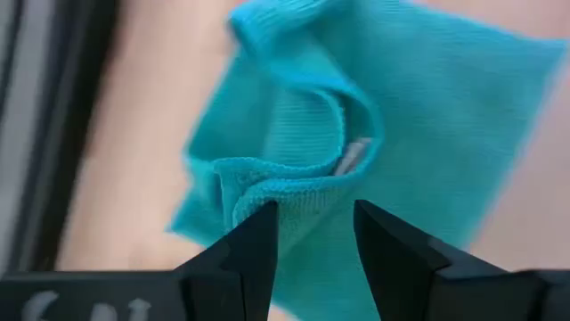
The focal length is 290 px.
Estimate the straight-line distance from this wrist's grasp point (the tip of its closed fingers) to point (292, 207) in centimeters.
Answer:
1.4

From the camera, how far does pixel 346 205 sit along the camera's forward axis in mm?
141

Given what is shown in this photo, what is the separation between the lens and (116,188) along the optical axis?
0.177 meters

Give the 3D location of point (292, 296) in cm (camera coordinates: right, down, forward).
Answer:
(0.3, 7.0, 15.1)

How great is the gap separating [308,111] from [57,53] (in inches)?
5.92

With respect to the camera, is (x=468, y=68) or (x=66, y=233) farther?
(x=66, y=233)

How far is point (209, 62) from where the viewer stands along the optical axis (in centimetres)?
16.0

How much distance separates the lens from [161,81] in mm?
167

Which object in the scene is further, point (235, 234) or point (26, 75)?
point (26, 75)

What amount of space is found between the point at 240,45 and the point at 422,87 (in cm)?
9.2

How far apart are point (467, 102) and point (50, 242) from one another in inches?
10.04

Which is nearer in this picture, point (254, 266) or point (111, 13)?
point (254, 266)

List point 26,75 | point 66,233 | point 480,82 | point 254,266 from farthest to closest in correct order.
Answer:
point 66,233, point 26,75, point 480,82, point 254,266

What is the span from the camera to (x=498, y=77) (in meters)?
0.124

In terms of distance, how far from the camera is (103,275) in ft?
0.114

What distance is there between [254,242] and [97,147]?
157mm

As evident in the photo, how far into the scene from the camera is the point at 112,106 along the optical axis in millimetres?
175

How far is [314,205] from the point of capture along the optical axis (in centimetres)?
12.8

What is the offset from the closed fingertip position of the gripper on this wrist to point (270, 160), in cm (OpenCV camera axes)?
(-1.8, -2.0, 3.0)

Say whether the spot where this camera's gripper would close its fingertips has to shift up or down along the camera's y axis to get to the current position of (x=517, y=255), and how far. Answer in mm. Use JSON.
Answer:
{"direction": "down", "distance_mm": 23}

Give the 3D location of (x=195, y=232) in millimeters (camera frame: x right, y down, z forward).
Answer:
(-51, 38, 161)

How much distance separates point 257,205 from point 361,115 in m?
0.060

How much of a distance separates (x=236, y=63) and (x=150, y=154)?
0.248ft

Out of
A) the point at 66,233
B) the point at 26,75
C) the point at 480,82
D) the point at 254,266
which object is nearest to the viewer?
the point at 254,266

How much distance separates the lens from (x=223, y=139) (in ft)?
0.489

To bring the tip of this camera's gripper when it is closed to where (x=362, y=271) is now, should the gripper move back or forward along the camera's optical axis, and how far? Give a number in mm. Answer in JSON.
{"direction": "forward", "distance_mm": 33}

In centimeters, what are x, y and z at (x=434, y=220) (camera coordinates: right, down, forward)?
(6.9, 2.7, 13.4)
